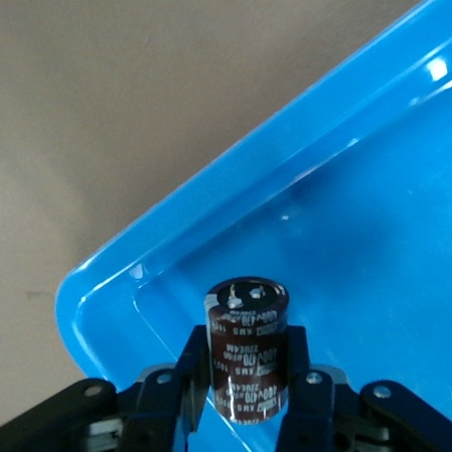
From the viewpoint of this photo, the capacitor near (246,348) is 13.0 cm away.
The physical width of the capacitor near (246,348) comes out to 2.7 cm.
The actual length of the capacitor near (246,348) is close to 5.2 cm.
